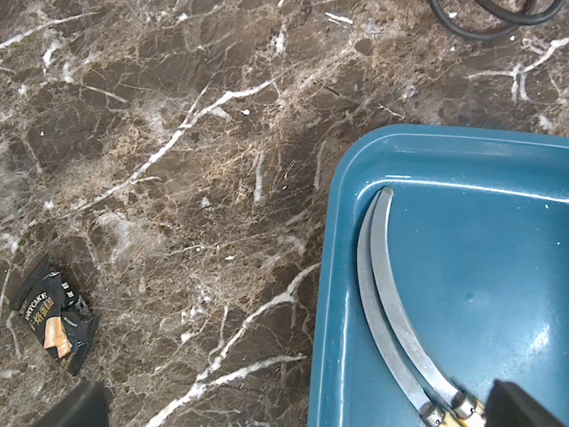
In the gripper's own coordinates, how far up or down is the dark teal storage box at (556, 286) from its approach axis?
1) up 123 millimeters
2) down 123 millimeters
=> 2)
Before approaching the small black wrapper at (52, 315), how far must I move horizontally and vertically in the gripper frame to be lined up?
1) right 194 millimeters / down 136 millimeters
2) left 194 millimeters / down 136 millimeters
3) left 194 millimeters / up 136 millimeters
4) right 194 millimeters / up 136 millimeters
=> 2)
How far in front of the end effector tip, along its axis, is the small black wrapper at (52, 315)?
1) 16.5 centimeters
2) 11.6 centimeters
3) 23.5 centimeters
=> 1)
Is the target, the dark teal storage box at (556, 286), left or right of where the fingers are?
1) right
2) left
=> 1)
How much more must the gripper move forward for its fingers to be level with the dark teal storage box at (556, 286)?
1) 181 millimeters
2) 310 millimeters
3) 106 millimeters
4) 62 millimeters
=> 1)
